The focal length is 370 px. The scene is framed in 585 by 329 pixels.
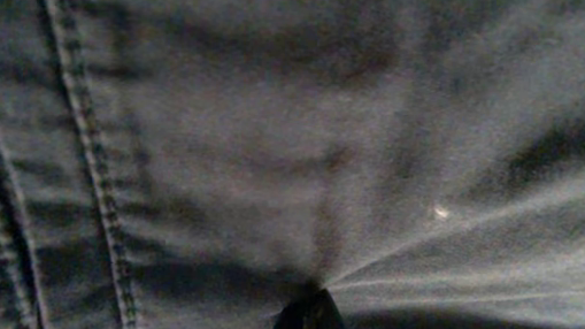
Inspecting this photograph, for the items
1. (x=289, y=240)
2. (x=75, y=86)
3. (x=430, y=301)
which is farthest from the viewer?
(x=430, y=301)

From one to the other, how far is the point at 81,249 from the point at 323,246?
0.054 meters

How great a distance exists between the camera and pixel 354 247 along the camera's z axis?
0.092 m

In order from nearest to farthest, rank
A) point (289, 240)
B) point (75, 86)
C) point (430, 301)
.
point (75, 86) < point (289, 240) < point (430, 301)

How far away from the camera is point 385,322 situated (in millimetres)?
115

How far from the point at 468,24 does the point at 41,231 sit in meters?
0.096

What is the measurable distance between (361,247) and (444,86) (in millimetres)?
43

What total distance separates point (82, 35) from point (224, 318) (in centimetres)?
7.3

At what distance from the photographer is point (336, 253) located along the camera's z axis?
0.302 ft

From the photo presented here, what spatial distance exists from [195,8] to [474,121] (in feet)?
0.203

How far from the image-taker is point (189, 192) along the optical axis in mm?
81

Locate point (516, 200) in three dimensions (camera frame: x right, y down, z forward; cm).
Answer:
(5.6, 0.9, 8.9)

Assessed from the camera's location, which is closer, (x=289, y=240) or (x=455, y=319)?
(x=289, y=240)

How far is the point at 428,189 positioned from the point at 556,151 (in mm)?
34

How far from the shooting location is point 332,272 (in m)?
0.095

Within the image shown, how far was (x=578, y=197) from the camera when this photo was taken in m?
0.093

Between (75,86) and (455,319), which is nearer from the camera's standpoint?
(75,86)

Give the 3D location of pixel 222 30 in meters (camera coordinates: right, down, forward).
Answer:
(-0.012, -0.023, 0.067)

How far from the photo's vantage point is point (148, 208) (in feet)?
0.266

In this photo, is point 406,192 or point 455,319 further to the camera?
point 455,319

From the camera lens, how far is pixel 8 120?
67 mm

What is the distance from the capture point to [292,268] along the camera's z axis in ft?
0.306

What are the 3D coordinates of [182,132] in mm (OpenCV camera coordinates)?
(-21, -6, 74)
